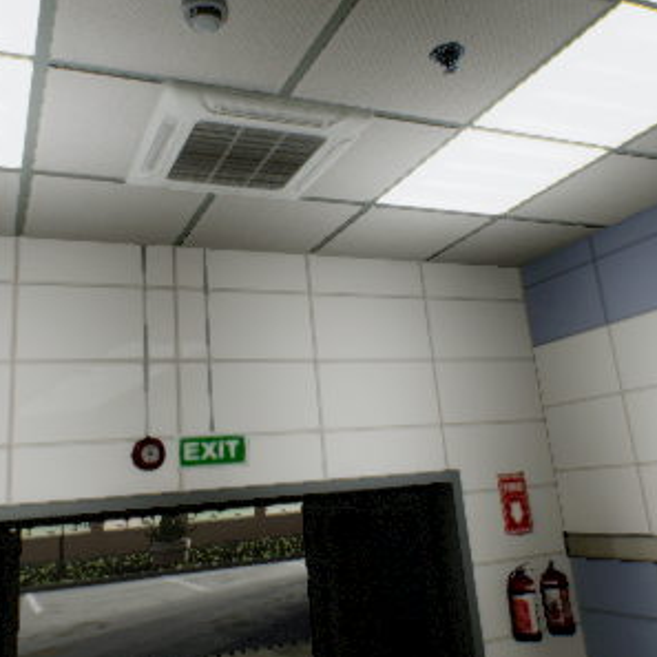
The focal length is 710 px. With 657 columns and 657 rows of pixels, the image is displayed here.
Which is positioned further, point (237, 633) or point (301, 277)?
point (237, 633)

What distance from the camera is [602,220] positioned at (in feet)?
16.7

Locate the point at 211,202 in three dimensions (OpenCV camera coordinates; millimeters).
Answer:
(-701, -759, 4134)

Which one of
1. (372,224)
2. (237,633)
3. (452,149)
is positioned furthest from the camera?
(237,633)

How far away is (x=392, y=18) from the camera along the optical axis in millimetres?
2610

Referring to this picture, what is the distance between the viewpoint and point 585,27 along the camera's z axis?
2.81 metres

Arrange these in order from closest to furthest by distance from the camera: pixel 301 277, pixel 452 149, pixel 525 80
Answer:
pixel 525 80 → pixel 452 149 → pixel 301 277

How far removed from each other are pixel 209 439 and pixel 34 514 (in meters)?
1.12

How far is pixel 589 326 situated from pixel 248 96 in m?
3.49

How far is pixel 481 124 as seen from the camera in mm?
3507

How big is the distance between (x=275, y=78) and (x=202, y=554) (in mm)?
27443

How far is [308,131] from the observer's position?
10.8ft

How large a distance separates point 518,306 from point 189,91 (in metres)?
3.89

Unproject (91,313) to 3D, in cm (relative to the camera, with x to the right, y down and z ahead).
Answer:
(-152, -11, 449)

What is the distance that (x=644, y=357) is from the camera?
4999 millimetres

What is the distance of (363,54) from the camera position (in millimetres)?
2813

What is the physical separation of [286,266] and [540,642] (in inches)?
130

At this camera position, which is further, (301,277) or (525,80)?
(301,277)

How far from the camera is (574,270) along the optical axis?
18.3 ft

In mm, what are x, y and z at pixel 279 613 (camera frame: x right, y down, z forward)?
(-962, 5413, 13931)

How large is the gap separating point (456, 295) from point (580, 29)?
3.10 m

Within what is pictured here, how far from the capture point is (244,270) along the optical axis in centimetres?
501
